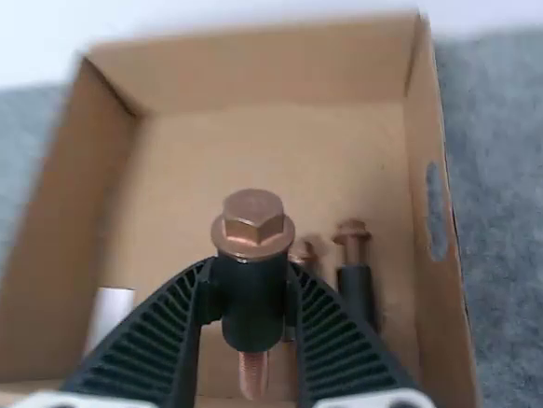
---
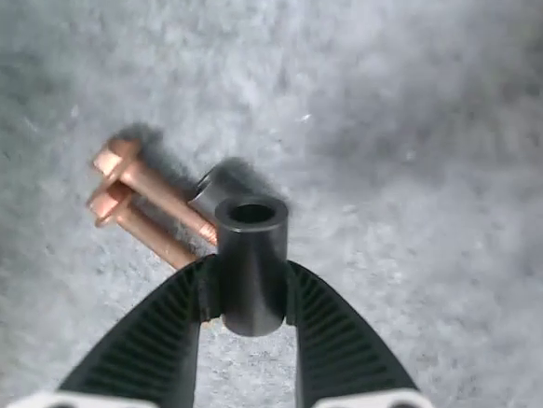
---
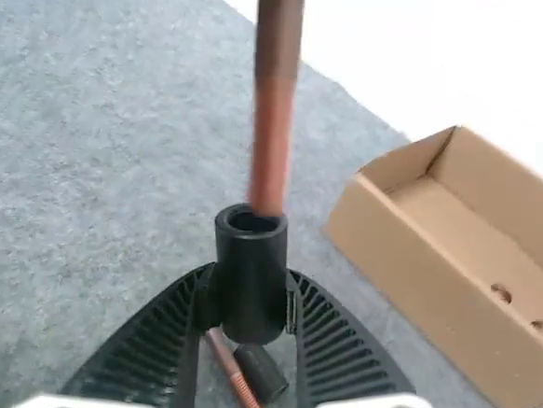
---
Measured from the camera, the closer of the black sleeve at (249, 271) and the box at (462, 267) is the black sleeve.
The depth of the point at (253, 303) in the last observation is 12.0 centimeters.
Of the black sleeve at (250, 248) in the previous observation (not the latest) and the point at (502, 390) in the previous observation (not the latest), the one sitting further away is the point at (502, 390) in the previous observation (not the latest).
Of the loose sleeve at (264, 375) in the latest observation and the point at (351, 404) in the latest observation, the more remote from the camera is the loose sleeve at (264, 375) in the latest observation.
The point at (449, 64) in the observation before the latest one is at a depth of 13.7 centimeters.
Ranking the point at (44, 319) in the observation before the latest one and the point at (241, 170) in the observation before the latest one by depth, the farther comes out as the point at (44, 319) in the observation before the latest one.
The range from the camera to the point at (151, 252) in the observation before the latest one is 18.1 centimeters.
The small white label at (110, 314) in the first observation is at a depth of 23.5 centimeters.
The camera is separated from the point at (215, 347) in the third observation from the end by 22.0 centimeters.
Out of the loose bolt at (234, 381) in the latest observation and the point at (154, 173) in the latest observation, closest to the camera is the loose bolt at (234, 381) in the latest observation.
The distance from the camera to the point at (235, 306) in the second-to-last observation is 12.1 centimeters.
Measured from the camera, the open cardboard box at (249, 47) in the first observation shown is 23.0 centimeters away.
